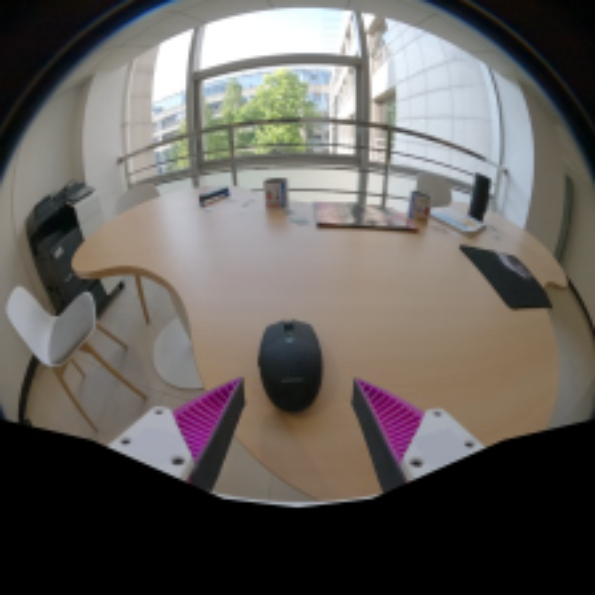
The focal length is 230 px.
can see the black mouse: 1
round wooden table pixel: (320, 280)
